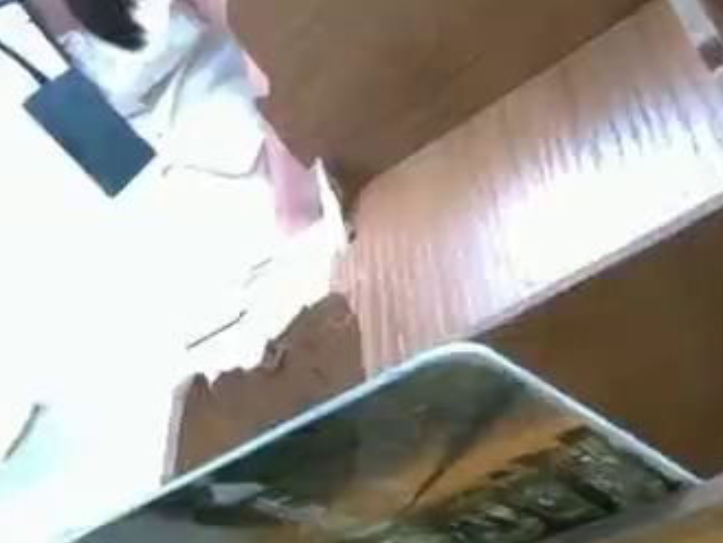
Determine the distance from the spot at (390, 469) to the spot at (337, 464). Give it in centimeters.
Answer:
0.5 centimetres
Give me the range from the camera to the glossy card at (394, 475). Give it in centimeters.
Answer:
8.5 centimetres
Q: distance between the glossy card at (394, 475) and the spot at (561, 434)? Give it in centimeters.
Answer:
1.5 centimetres
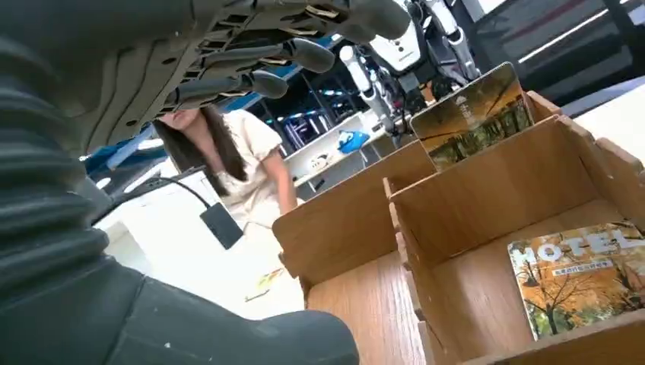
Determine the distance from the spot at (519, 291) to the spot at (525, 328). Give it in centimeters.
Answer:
1.9 centimetres
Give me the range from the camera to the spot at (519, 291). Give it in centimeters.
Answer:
15.8 centimetres
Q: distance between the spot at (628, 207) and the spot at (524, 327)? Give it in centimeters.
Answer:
7.1 centimetres
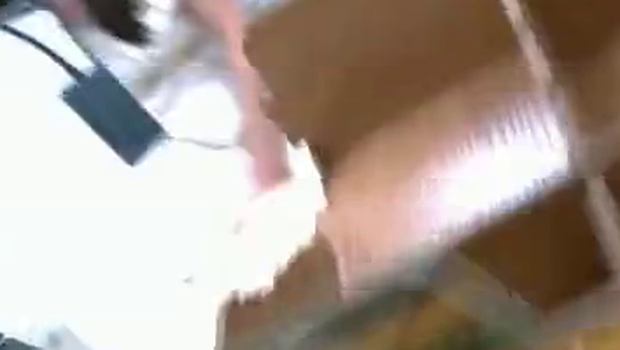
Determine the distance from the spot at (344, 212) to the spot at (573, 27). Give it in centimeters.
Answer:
9.8 centimetres
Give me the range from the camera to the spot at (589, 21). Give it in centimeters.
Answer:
22.6 centimetres
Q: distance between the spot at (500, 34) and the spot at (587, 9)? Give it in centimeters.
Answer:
3.6 centimetres
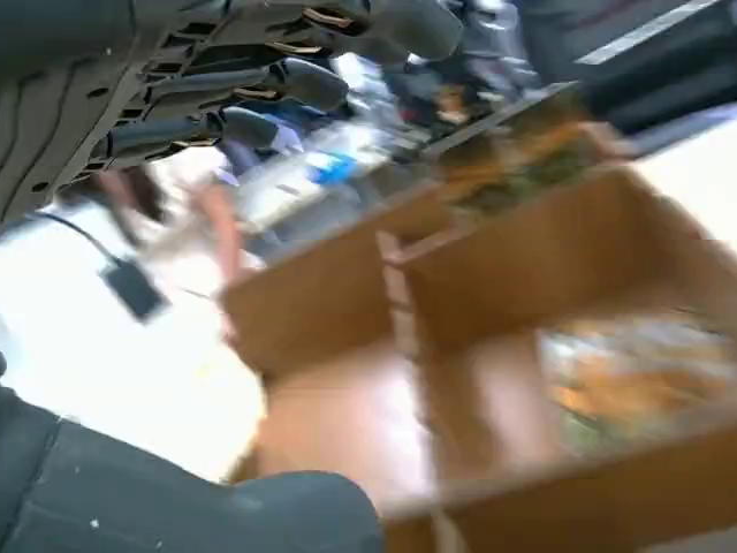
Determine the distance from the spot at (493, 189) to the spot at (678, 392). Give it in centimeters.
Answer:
9.4 centimetres
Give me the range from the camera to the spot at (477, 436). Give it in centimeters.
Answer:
18.7 centimetres
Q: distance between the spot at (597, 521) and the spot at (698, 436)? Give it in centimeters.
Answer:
3.3 centimetres
